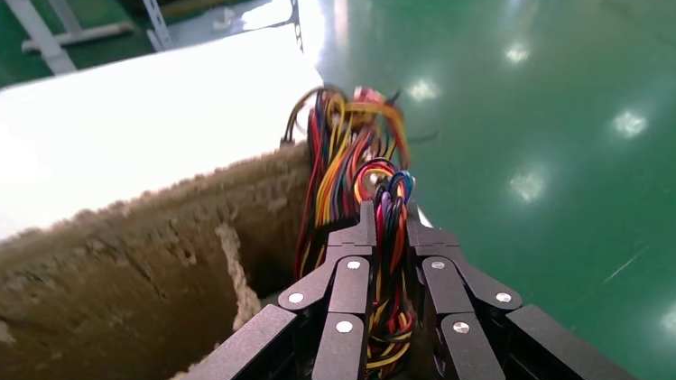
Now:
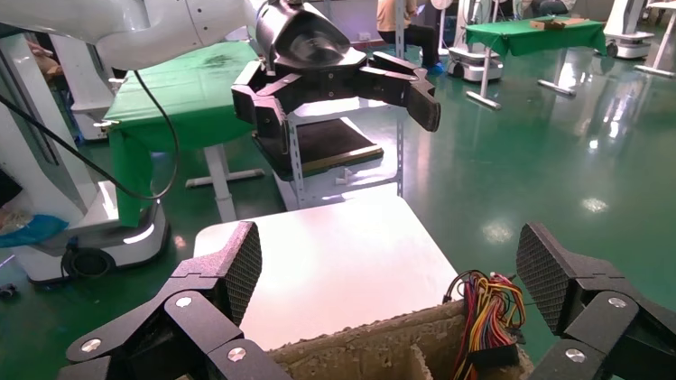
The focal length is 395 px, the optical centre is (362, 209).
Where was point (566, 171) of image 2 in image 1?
[488, 12]
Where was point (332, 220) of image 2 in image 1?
[188, 68]
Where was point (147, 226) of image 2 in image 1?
out of view
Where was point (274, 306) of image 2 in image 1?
[102, 188]
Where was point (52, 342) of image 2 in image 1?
out of view
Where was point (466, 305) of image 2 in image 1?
[311, 149]
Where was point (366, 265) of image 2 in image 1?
[234, 123]
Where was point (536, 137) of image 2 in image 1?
out of view
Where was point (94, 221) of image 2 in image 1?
out of view
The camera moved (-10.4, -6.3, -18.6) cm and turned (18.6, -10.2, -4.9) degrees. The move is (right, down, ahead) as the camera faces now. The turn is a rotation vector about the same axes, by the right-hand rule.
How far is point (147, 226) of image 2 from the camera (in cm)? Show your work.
In image 1: out of view, so can't triangulate
Depth ≈ 184.5 cm
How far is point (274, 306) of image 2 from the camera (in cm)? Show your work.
In image 1: (102, 188)
Lens distortion: small
With the camera's turn undone = (102, 188) rotated by (-18.6, 10.2, 4.9) degrees = (185, 297)
Parallax in x = 185 - 274 = -89 px
Pixels from centre = 185 - 362 = -177 px
Depth = (focal length * move right - pixels from centre * move ahead) / parallax = (395 * (-10.4) - (-177) * (-18.6)) / (-89) = (-4108 - 3292.2) / (-89) = -7400.2 / (-89) = 83.1 cm
